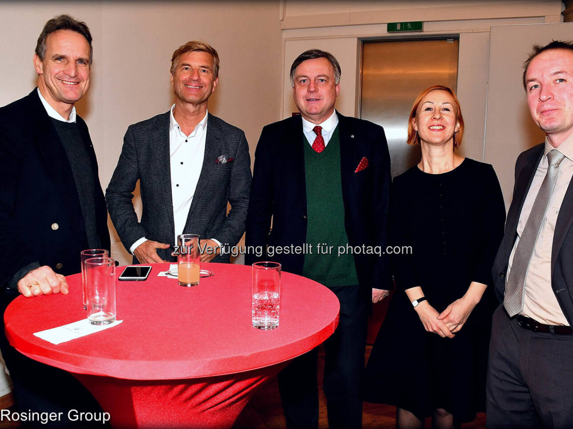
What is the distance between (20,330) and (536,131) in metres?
4.88

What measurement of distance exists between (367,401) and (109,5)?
2955 mm

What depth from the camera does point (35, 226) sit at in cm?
194

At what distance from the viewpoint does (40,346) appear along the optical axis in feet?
3.96

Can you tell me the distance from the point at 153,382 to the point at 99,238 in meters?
1.24

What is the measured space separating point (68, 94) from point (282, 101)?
4.38 m

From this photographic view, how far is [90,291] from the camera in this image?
1.40 meters

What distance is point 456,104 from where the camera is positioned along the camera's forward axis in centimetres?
219

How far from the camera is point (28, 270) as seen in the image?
65.7 inches

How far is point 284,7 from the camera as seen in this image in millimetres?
6112

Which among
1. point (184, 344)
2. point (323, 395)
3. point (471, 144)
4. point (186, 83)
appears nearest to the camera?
point (184, 344)

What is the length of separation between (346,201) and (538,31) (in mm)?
3639

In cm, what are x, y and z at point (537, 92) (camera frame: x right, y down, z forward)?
(93, -45, 177)

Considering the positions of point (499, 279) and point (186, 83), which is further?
point (186, 83)

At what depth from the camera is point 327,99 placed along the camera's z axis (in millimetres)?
2398

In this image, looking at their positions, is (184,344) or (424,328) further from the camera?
(424,328)

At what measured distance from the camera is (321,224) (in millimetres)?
2365

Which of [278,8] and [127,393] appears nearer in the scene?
[127,393]

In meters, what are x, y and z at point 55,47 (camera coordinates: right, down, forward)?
(-0.99, -0.72, 2.10)

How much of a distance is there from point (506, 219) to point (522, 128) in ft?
10.4

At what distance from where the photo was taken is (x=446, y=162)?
2.20 m

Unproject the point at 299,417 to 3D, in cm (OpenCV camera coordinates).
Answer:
(7, 100, 240)

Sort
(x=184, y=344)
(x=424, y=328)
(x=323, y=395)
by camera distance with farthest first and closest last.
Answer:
(x=323, y=395) → (x=424, y=328) → (x=184, y=344)
